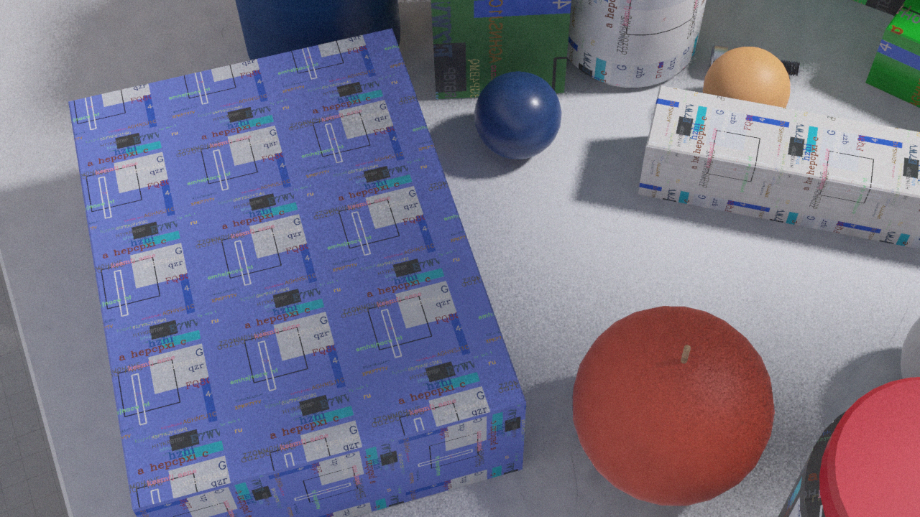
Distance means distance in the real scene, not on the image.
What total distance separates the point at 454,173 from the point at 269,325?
0.160 metres

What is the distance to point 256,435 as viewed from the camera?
483 millimetres

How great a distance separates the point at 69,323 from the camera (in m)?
0.589

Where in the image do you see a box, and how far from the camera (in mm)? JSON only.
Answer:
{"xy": [290, 291], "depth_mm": 518}

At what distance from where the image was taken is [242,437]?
1.583 feet

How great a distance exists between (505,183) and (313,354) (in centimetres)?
16.9

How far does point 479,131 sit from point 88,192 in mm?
189

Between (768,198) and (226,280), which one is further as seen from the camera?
(768,198)

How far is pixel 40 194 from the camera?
0.630 metres

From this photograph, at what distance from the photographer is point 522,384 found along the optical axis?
0.567 m

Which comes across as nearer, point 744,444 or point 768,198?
point 744,444

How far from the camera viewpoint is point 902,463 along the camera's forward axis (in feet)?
1.282

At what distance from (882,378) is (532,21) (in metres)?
0.234

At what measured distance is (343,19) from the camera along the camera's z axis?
62.1cm

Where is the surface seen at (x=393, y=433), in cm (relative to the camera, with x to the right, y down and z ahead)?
(-2.5, 6.7, 48.2)

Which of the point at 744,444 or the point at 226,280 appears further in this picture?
the point at 226,280

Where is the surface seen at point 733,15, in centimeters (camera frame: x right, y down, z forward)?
(15.0, -13.3, 68.8)

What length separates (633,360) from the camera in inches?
19.32
